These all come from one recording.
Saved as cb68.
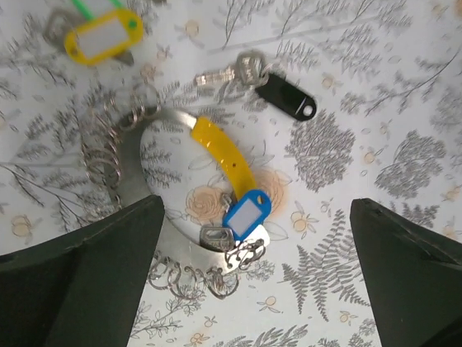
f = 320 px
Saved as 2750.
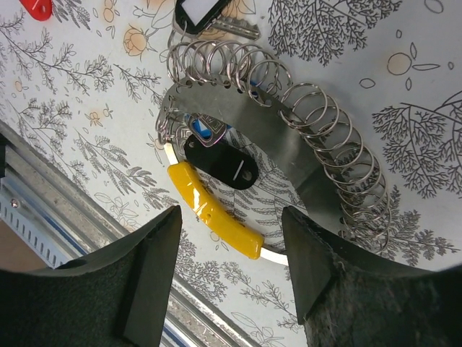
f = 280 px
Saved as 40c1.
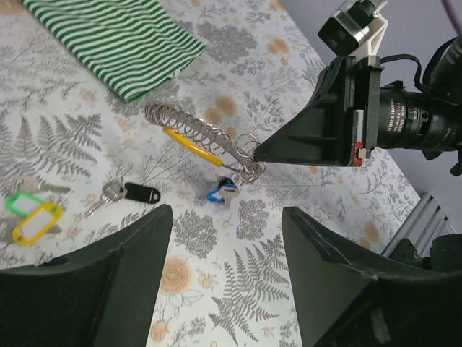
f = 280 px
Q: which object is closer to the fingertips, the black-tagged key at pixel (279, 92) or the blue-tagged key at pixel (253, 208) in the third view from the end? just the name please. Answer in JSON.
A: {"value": "blue-tagged key"}
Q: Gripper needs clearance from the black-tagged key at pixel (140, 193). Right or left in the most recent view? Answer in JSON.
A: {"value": "right"}
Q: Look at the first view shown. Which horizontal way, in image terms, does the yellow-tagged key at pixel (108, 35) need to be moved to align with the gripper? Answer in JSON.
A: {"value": "right"}
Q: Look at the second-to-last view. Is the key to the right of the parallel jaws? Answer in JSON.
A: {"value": false}
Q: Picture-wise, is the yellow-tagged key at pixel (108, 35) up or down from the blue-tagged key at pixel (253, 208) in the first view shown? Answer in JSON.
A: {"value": "up"}
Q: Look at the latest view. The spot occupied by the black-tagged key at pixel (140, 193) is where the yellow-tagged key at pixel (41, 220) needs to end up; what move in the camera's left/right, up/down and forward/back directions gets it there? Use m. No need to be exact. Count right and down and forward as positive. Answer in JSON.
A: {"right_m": 0.08, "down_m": -0.02, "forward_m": 0.06}
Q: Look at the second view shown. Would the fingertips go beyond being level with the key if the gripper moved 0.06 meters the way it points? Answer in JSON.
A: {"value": false}
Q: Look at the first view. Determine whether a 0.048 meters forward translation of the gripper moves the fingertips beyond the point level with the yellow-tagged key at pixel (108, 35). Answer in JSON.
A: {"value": false}
